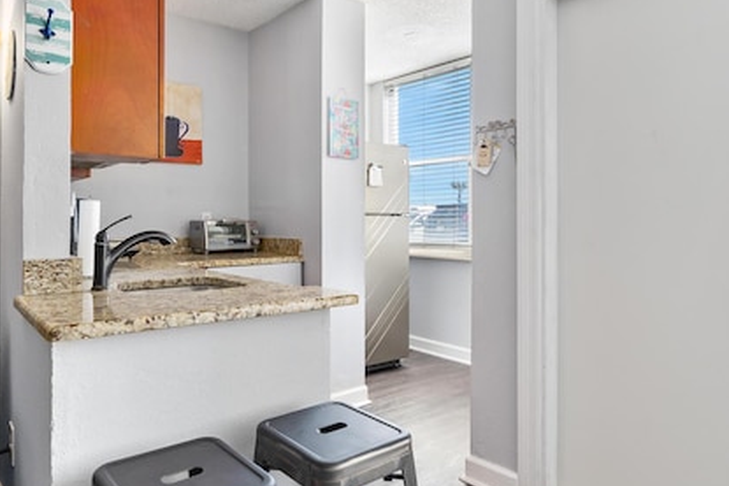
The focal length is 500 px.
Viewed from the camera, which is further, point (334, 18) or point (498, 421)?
point (334, 18)

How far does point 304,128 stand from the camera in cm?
321

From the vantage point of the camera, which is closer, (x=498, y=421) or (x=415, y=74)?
(x=498, y=421)

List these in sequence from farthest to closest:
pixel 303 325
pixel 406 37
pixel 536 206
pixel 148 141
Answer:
pixel 406 37 > pixel 536 206 > pixel 148 141 > pixel 303 325

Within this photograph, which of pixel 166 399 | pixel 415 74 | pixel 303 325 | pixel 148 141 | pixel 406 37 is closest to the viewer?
pixel 166 399

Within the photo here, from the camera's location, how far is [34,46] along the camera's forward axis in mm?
1376

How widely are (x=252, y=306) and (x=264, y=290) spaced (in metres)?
0.32

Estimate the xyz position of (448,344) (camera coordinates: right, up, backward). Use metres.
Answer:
(0.68, -0.86, -4.53)

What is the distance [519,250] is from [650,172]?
0.54 metres

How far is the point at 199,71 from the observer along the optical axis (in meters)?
3.37

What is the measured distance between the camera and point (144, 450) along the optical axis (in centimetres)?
124

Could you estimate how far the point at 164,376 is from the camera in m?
1.26

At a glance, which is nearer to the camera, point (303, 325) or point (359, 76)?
point (303, 325)

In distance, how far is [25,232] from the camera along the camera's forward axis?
1.42 metres

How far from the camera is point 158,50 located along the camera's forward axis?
1.85 meters

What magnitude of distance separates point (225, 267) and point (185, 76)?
1455 millimetres

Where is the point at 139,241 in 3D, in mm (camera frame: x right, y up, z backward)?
(-766, 5, -1599)

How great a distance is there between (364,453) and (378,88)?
4397 mm

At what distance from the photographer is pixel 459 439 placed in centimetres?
289

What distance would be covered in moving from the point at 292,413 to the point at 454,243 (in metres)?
3.41

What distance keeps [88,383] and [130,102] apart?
1.11m

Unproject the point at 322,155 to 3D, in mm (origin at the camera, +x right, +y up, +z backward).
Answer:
(-282, 559, -3115)

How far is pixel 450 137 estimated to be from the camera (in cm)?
458
